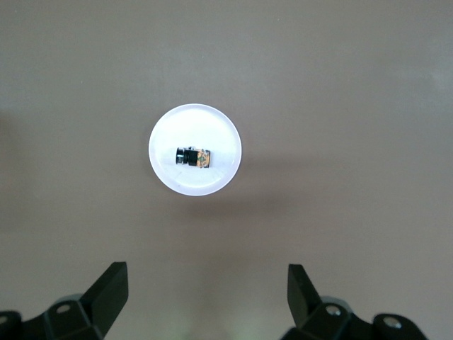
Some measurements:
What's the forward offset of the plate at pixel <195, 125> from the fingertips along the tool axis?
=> About 403 millimetres along the axis.
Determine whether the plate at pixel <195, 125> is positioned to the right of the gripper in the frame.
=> no
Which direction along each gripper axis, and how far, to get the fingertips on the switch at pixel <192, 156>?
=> You'd move 55 millimetres to the left, 45 millimetres up and 380 millimetres forward.
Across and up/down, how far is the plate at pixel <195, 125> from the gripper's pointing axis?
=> Aligning the claw with the plate at pixel <195, 125> in the gripper frame takes 51 millimetres to the left and 107 millimetres up.
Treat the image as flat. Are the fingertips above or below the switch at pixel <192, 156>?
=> The fingertips appear below the switch at pixel <192, 156> in the image.
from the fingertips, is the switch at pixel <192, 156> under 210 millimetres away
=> no
